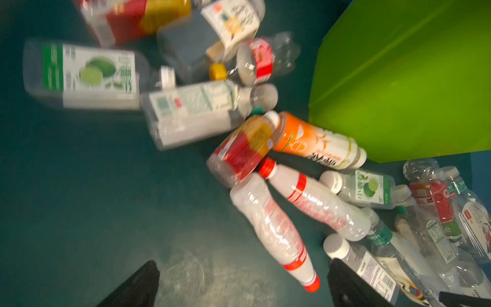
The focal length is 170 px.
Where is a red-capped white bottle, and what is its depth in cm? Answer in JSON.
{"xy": [300, 189], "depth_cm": 27.1}
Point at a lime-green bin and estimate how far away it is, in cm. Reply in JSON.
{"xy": [401, 92], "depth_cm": 21.4}
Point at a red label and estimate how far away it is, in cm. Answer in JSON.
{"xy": [259, 47], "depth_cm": 27.4}
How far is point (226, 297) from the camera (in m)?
0.265
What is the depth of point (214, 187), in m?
0.280
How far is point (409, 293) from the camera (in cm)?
32.3
